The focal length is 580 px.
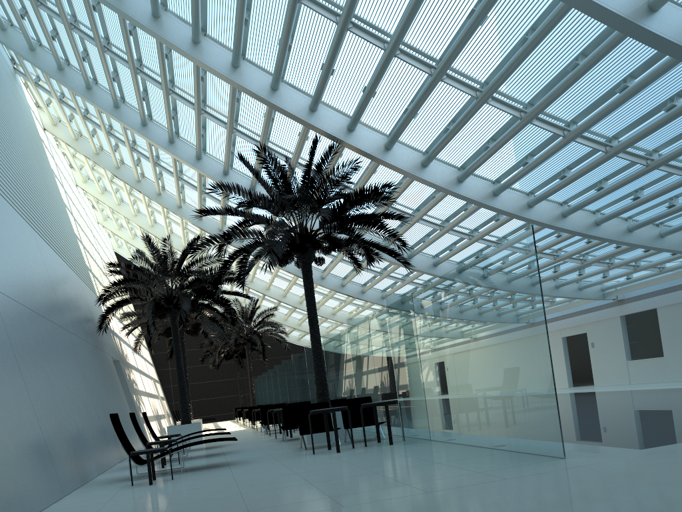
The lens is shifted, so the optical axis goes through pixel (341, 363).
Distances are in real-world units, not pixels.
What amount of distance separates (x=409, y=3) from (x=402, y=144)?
456 centimetres

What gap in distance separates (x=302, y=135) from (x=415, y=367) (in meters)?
7.41

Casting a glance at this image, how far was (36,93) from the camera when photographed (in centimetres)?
2103

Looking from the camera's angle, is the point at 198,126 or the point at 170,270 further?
the point at 170,270

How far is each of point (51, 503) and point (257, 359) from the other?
35.6 meters

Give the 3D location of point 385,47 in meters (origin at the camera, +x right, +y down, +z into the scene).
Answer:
(0.80, -5.72, 10.50)

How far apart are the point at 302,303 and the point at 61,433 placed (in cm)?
2240

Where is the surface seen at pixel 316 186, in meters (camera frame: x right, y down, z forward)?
(-0.55, -4.05, 13.24)

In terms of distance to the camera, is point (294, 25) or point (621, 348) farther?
point (621, 348)

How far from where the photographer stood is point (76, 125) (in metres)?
23.0

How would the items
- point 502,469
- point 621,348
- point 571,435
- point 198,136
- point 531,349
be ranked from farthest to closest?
point 621,348 > point 198,136 > point 571,435 > point 531,349 > point 502,469

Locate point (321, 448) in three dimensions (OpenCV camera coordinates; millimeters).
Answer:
(-383, 1641, 11328)

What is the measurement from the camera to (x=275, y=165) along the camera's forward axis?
41.1 feet

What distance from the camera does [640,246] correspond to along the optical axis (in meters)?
15.1

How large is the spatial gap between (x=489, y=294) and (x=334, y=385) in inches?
334

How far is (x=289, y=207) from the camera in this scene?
1253 cm

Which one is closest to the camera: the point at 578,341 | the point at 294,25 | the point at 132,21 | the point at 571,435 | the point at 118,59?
the point at 571,435

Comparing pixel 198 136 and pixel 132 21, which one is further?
pixel 198 136

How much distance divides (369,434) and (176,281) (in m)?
9.47

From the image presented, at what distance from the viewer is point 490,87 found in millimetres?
10431

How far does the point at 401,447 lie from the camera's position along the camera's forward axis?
9653 mm

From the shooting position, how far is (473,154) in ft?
43.7

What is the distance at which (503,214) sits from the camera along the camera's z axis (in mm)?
14335
